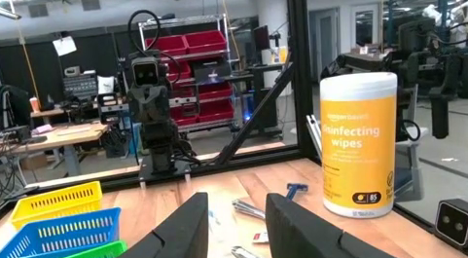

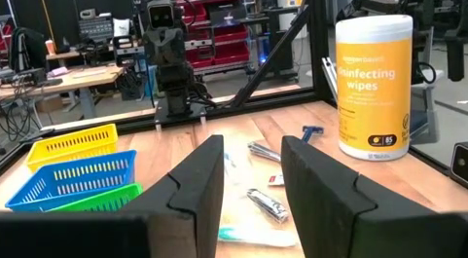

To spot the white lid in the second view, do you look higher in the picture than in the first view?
Yes.
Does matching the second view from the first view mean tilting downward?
Yes.
